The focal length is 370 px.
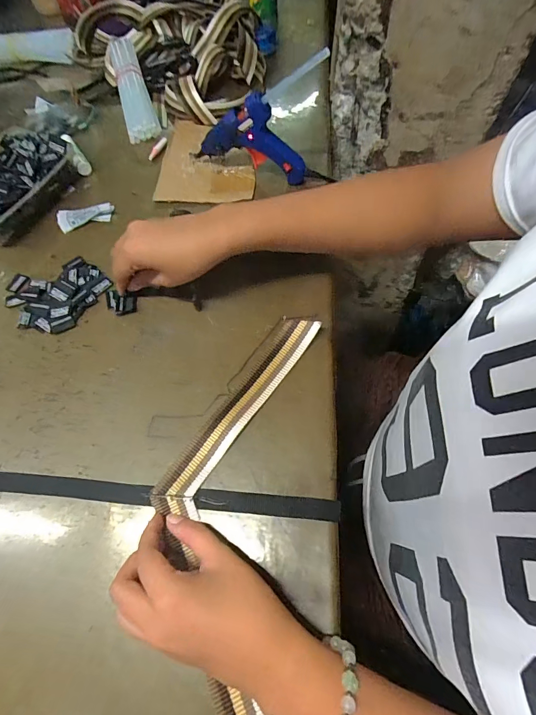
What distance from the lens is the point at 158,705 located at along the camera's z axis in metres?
0.248

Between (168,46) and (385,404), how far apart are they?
663 millimetres

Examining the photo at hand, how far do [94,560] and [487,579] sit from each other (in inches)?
10.73

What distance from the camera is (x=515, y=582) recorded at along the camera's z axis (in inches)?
6.25

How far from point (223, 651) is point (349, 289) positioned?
0.706m

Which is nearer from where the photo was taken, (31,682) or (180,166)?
(31,682)

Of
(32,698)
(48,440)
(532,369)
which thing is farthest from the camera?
(48,440)

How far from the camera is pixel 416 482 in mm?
244

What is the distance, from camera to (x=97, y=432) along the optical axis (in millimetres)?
335

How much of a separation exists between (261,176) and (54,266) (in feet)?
0.932

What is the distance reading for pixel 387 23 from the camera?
0.392m

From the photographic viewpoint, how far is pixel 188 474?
0.312 meters

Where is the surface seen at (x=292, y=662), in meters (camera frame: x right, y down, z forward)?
(0.015, 0.180, 0.216)

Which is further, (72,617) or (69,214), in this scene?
(69,214)

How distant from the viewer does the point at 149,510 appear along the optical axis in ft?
0.981

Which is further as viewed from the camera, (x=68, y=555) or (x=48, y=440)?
(x=48, y=440)

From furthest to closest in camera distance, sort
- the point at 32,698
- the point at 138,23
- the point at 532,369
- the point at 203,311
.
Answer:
the point at 138,23 > the point at 203,311 > the point at 32,698 > the point at 532,369

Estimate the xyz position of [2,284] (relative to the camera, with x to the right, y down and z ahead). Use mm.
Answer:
(-306, -84, 421)

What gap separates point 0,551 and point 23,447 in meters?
0.083

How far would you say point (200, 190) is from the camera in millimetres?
471

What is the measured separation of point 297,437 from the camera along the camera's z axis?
1.068ft

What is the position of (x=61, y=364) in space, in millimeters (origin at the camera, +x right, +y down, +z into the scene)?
(-210, 7, 371)
